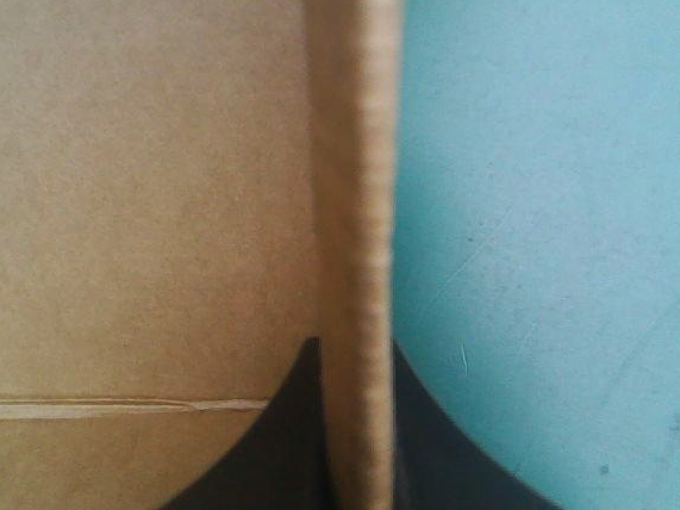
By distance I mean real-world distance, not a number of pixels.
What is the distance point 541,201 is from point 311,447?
0.765 feet

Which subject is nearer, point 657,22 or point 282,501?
point 282,501

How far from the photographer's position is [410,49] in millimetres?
303

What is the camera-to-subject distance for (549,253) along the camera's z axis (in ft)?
0.923

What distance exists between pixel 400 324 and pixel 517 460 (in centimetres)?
7.9

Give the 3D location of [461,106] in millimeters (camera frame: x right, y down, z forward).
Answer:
(62, -75, 296)

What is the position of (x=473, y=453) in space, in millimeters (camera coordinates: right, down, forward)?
(18, 26, 80)

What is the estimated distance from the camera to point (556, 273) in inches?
11.01

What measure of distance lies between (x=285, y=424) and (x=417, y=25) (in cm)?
26.5

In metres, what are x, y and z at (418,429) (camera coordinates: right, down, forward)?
(0.011, 0.025, 0.086)

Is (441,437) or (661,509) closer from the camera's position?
(441,437)

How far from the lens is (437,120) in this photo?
0.975ft

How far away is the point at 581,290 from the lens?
10.90 inches

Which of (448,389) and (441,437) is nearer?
(441,437)

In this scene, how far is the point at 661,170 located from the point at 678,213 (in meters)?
0.021

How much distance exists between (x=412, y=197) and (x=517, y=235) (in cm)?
5.4

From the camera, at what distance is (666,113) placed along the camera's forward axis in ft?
0.917

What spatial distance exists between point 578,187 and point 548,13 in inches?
3.57

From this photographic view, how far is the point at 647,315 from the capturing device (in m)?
0.271

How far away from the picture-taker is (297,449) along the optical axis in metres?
0.080

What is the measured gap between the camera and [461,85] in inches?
11.69
